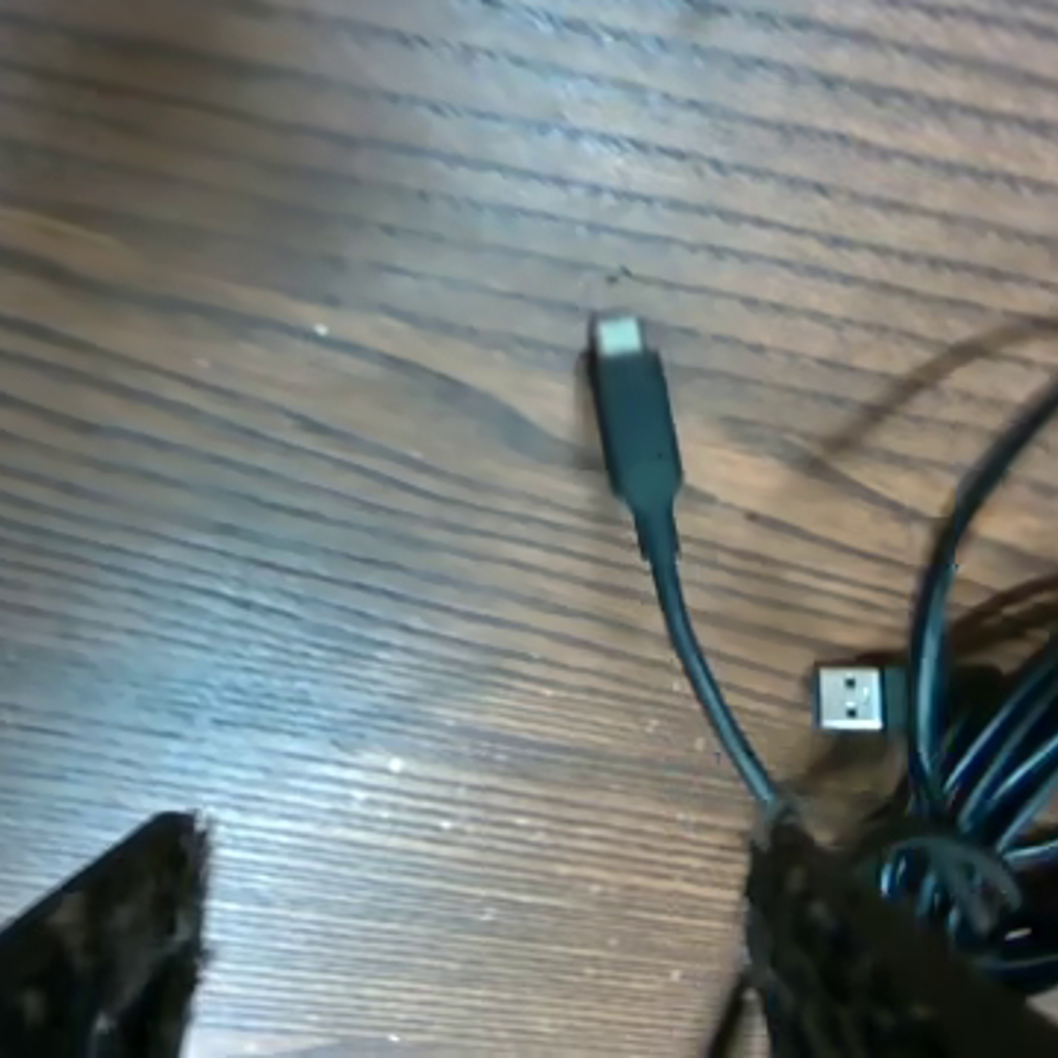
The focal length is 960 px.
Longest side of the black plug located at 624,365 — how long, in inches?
About 1.8in, I think.
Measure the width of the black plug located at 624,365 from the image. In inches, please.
About 0.5in.
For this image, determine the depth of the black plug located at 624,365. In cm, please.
The depth is 16.2cm.
